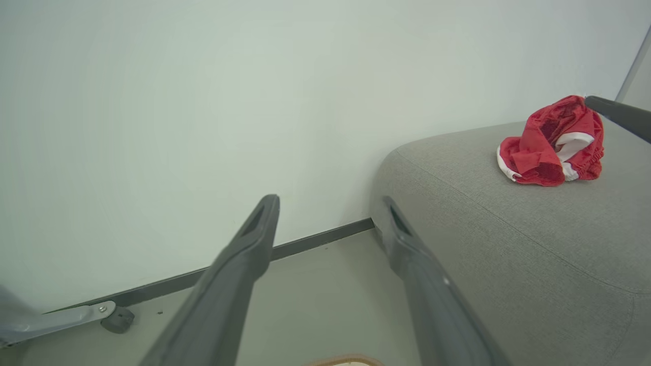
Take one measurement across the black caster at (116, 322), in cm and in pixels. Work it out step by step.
True size ≈ 6.4 cm
Endpoints: (109, 330), (129, 310)
Size in pixels = sqrt((129 - 109)^2 + (330 - 310)^2) = 28 px
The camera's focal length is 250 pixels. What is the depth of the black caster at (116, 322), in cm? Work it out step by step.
Depth = focal length * true size / size in pixels = 250 * 6.4 / 28 = 57.1 cm
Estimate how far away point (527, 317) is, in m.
0.36
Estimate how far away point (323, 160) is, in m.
0.64
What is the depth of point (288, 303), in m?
0.62
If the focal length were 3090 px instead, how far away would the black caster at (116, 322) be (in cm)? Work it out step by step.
Depth = focal length * true size / size in pixels = 3090 * 6.4 / 28 = 706.3 cm
